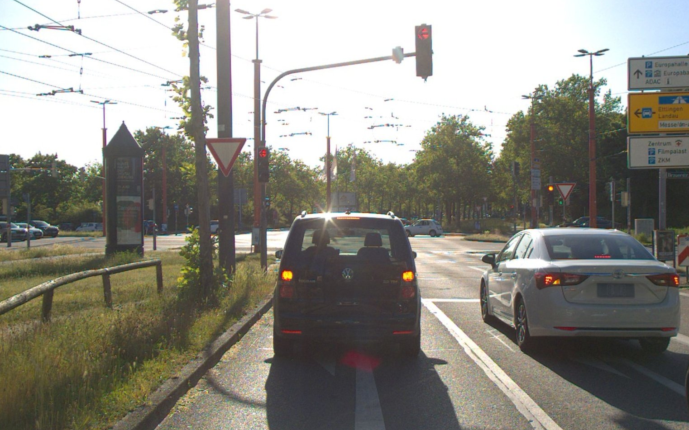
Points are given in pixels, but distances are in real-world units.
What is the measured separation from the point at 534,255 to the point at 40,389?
231 inches

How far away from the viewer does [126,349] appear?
7437 mm

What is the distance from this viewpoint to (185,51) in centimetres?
1228

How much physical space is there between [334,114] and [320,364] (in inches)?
2871

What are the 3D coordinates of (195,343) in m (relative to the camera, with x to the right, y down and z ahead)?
(-1.69, 1.39, 8.29)

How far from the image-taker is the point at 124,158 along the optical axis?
2986cm

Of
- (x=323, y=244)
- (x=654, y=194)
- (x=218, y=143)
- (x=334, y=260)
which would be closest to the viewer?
(x=323, y=244)

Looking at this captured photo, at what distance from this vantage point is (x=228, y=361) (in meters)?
8.10

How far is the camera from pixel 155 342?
8.05 meters

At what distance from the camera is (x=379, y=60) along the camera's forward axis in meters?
17.4

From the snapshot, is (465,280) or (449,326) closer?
(449,326)

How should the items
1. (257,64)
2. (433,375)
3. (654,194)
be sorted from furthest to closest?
(654,194) → (257,64) → (433,375)

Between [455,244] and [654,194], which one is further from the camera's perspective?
[654,194]

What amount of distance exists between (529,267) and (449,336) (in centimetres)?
157

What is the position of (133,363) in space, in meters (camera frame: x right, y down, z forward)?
(-2.02, 1.36, 7.03)

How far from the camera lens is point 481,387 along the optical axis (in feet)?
22.5

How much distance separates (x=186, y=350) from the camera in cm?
782

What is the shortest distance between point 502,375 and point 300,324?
2.17 metres

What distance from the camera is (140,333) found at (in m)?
8.46

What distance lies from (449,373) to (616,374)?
1743 millimetres

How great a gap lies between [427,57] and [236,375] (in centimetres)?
1107

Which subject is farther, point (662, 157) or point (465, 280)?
point (662, 157)

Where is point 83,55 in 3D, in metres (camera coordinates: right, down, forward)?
(-7.72, -4.49, 21.75)
